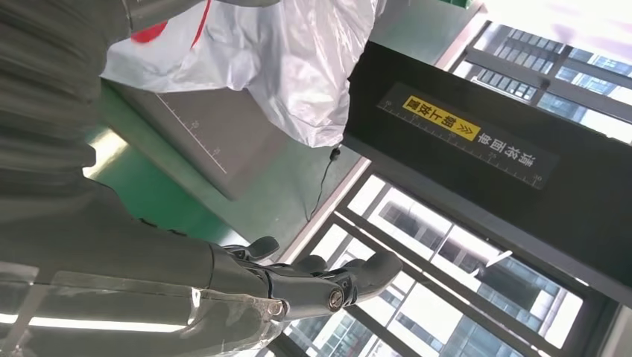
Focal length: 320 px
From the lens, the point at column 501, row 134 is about 30.0 centimetres away.
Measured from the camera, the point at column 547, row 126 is 29.7 centimetres away.
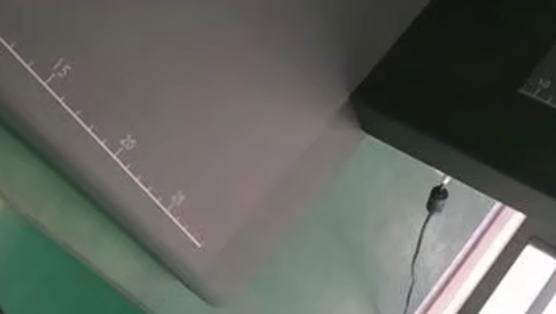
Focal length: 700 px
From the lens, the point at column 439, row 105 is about 34.0 centimetres away.
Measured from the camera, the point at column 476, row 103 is 33.3 centimetres away.
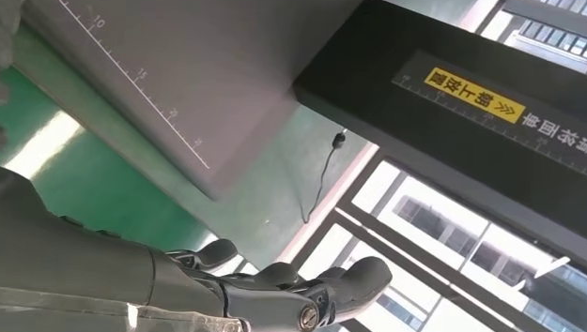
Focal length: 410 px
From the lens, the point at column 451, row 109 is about 32.1 centimetres away.
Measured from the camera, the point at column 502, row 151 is 30.0 centimetres away.
